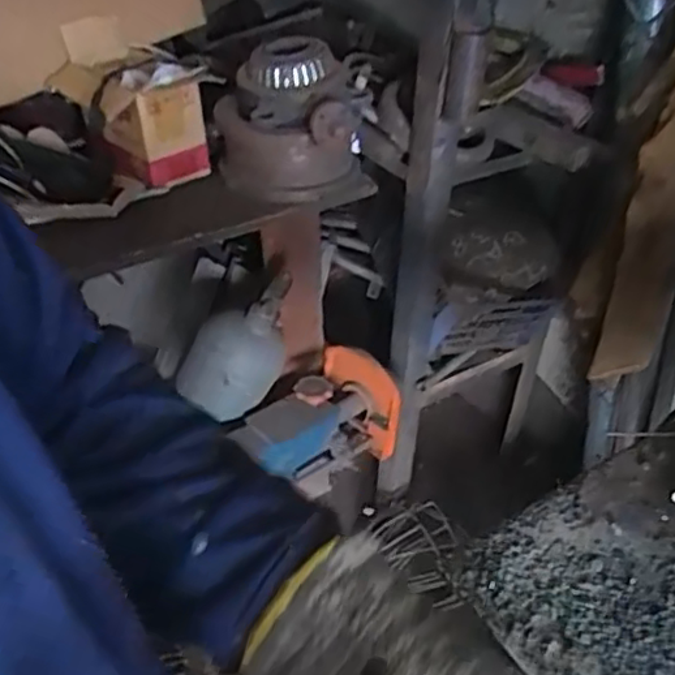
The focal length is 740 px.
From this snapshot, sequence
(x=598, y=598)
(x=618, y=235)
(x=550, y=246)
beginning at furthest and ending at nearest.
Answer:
1. (x=550, y=246)
2. (x=618, y=235)
3. (x=598, y=598)

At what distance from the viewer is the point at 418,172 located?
47.36 inches

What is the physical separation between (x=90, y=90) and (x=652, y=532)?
1.008 meters

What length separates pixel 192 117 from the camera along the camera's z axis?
3.906 feet

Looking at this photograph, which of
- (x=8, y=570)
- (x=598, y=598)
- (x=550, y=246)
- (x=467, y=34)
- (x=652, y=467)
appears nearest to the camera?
(x=8, y=570)

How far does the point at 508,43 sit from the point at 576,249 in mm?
384

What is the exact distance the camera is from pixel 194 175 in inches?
48.44

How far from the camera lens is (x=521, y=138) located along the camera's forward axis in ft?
4.151

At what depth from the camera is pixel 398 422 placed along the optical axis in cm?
138.0

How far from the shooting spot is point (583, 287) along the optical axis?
129.6 centimetres

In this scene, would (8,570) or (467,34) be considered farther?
(467,34)

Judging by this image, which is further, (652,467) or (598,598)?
(652,467)

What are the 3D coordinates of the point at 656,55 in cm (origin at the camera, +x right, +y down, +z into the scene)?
(45.3, -39.1, 113.1)

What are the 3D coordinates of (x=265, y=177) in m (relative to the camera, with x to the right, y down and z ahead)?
(-0.111, -0.238, 1.193)

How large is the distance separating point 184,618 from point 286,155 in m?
0.938

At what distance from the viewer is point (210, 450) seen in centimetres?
32.2

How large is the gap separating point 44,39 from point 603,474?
1091 mm

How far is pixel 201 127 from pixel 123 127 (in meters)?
0.118

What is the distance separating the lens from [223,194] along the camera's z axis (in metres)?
1.170

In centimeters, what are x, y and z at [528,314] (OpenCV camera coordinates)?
(37.4, -3.8, 147.8)

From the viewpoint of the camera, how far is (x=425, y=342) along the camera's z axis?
1377 mm

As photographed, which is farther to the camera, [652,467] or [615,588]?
[652,467]

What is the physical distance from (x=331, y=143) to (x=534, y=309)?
0.552m
